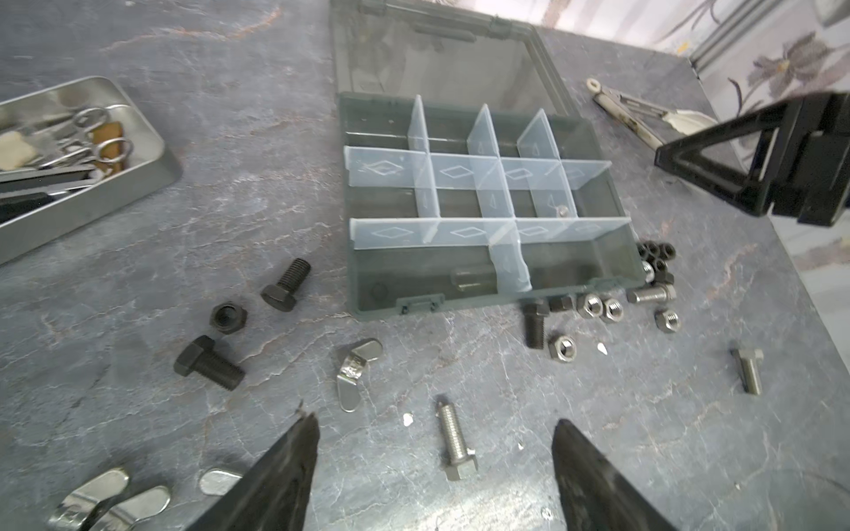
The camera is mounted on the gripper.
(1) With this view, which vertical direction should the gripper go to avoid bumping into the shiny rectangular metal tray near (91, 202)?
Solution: Down.
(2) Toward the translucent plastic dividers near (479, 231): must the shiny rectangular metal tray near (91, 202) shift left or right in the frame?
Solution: Right.
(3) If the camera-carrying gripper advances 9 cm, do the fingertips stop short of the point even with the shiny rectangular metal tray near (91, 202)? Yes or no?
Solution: Yes.
